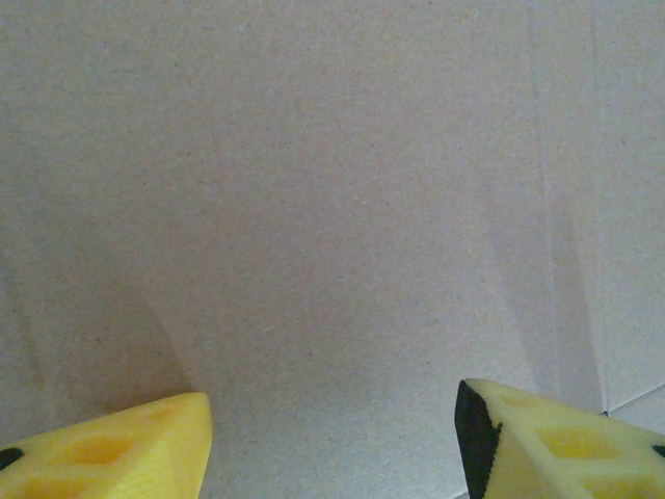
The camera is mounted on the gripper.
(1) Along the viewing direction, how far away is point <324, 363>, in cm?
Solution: 11.5 cm.
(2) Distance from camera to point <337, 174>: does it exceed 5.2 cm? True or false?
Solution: True.
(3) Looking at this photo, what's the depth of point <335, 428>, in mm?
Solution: 118 mm.
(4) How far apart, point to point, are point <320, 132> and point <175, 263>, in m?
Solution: 0.050 m.
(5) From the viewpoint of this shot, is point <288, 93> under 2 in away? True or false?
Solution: False.
